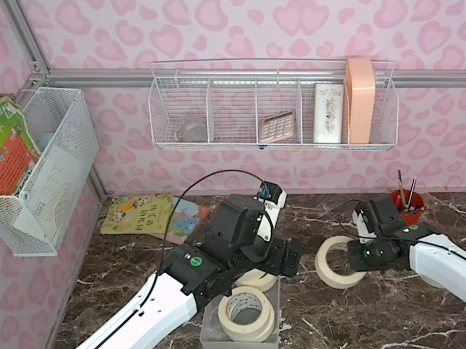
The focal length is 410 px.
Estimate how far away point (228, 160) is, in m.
1.183
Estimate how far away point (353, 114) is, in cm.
86.8
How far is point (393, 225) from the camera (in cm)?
74.3
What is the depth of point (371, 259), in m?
0.809
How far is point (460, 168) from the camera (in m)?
1.221
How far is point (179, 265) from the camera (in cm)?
52.8
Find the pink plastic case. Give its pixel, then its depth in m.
(359, 71), 0.841 m
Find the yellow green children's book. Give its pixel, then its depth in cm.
(130, 214), 118.2 cm
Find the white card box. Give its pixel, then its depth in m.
(328, 97), 0.937 m
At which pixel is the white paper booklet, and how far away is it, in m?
(44, 219), 0.746 m
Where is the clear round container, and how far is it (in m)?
(190, 133), 0.953 m
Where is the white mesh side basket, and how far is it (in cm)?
(37, 220), 74.1 cm
